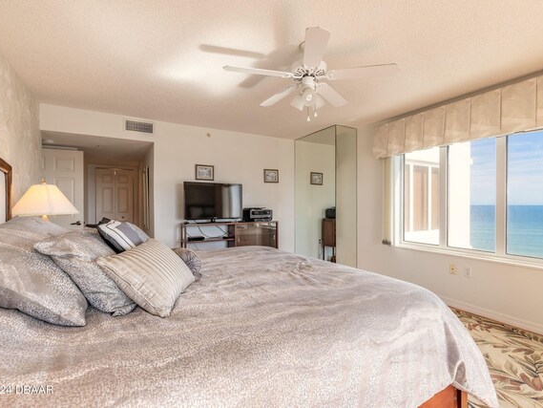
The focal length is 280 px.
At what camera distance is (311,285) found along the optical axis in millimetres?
1500

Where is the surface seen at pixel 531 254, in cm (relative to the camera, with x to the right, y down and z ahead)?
(255, 50, 260)

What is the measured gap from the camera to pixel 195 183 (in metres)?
4.13

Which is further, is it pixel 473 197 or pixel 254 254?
pixel 473 197

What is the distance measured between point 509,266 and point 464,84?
6.12ft

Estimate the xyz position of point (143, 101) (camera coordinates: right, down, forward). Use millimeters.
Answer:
(-1481, -1189, 3268)

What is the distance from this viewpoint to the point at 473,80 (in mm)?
2592

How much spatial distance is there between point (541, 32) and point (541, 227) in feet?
5.71

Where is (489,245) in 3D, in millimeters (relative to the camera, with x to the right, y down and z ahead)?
(2385, 449, 2915)

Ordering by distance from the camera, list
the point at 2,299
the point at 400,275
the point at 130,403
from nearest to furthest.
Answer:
the point at 130,403 < the point at 2,299 < the point at 400,275

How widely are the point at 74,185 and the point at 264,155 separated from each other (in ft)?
9.76

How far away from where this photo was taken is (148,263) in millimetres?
1218

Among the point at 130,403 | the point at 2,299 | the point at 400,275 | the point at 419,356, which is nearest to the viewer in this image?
the point at 130,403

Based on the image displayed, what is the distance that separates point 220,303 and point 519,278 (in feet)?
9.74

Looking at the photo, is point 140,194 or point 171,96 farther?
point 140,194

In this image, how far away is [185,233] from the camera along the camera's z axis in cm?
405

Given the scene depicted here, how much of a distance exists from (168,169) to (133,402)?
3.84 m

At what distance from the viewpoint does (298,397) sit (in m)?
0.83

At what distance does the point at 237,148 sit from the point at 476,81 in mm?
3308

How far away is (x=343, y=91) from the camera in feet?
9.50

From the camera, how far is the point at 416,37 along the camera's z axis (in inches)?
76.3

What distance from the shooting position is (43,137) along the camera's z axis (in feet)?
12.6

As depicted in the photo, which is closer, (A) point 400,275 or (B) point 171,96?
(B) point 171,96
